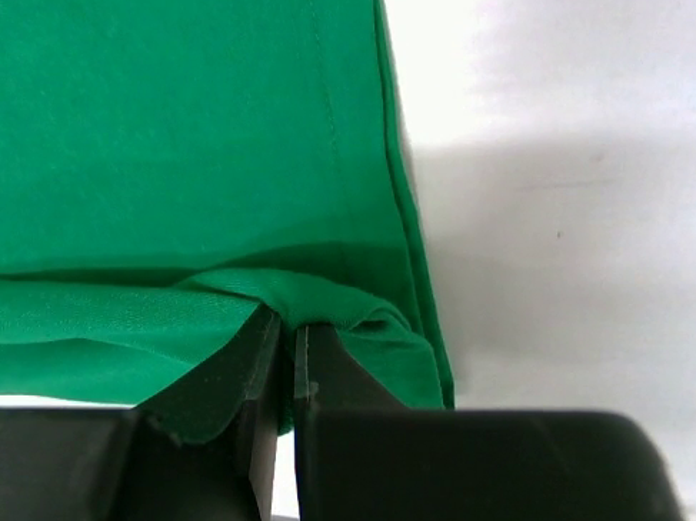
Q: how far apart point (393, 43) and point (425, 289)
A. 0.047 metres B. 0.069 metres
A: B
Q: Quick one: depth of point (389, 189)?
A. 0.497 metres B. 0.150 metres C. 0.273 metres
A: B
Q: I want to know how far point (530, 311) is from the camera.
A. 0.167 metres B. 0.251 metres C. 0.378 metres
A: A
Q: Estimate the distance from the camera to point (263, 319).
A. 0.128 metres B. 0.059 metres
A: A
Q: How much greater is the camera distance to point (425, 289) than to point (443, 22)?
A. 0.083 metres B. 0.038 metres
A: B
Q: What's the depth to point (636, 200)?
A. 0.067 metres B. 0.295 metres C. 0.619 metres D. 0.141 metres
A: D
Q: i need the depth for point (393, 43)
A. 0.232 metres B. 0.132 metres
A: B
